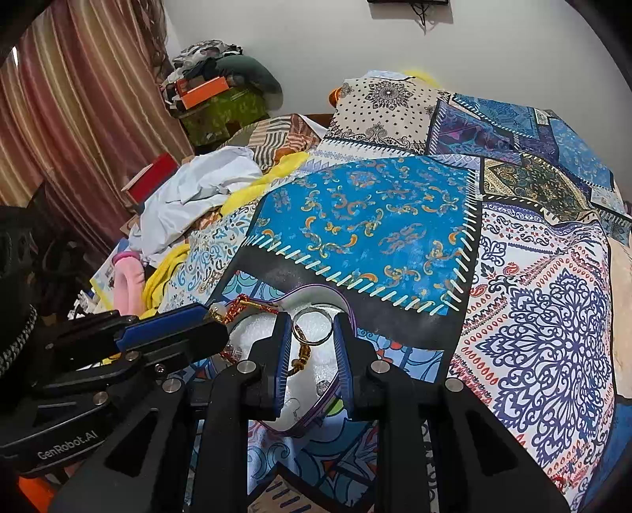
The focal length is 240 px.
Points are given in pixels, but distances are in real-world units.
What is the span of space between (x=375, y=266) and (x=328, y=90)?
1.47m

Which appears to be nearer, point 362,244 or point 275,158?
point 362,244

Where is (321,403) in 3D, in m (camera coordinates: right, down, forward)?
(0.007, 0.079, 0.119)

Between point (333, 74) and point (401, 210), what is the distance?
54.38 inches

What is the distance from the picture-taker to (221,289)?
0.717ft

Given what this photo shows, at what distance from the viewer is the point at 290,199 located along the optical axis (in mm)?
251

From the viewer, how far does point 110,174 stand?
1.12m

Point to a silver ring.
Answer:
[312, 322]

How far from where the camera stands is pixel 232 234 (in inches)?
10.54

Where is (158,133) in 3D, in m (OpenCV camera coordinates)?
(-1.015, -0.868, 1.270)

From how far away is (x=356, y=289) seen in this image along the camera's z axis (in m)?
0.19

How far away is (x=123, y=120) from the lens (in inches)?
41.69

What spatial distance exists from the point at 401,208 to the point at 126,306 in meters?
0.65

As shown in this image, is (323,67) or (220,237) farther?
(323,67)

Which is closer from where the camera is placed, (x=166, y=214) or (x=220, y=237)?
(x=220, y=237)

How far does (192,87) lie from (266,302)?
1512 millimetres

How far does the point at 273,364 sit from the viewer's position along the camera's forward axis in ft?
0.26

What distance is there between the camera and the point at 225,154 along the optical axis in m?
0.81
